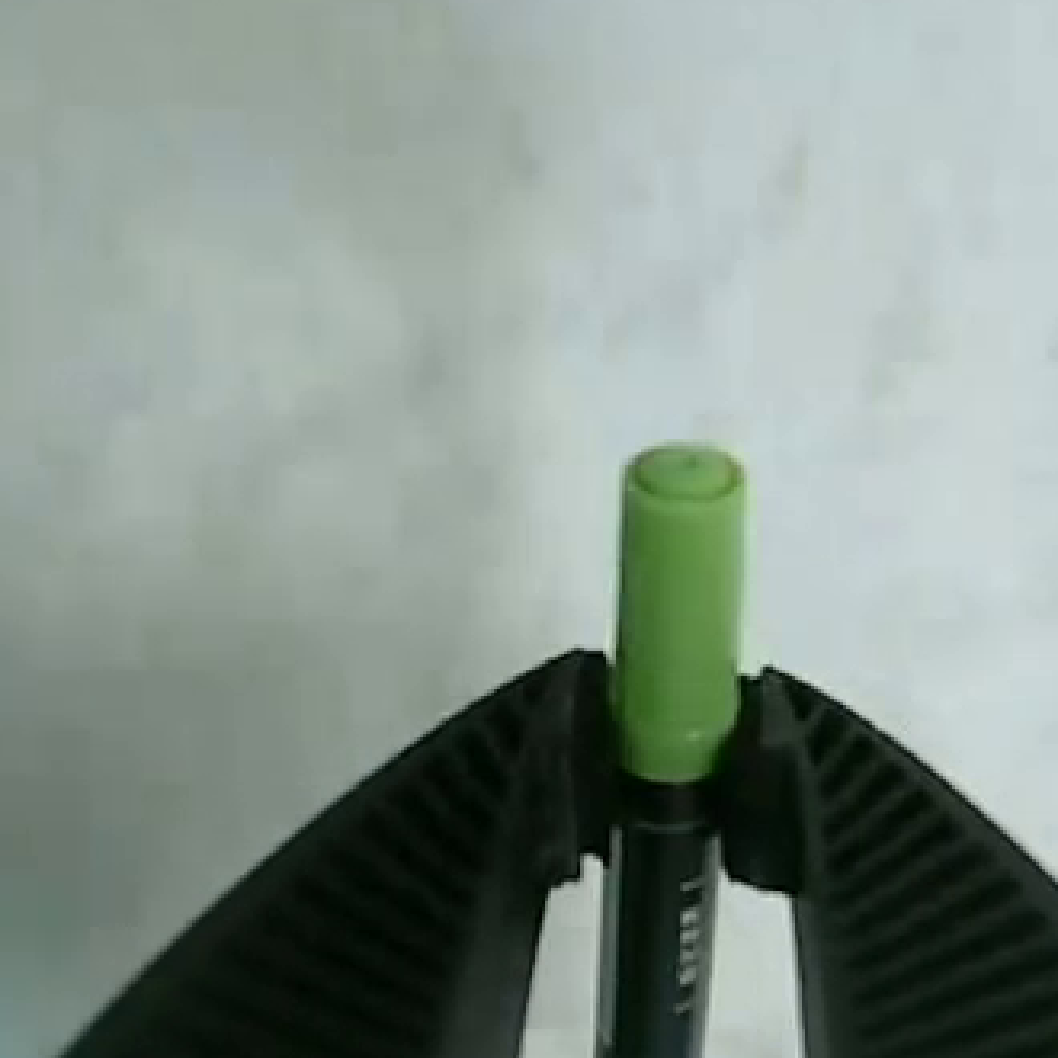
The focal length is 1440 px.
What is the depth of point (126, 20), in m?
0.196
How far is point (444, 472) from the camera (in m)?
0.213
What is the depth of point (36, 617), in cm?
22.3
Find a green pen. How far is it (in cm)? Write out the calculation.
Position in the image: (674, 569)
Opposite edges: (611, 863), (717, 868)
Size in the image = sqrt((717 - 611)^2 + (868 - 863)^2) = 106 px
True size ≈ 1.0 cm
Distance from the camera = focal length * true size / size in the image = 1440 * 1.0 / 106 = 13.6 cm
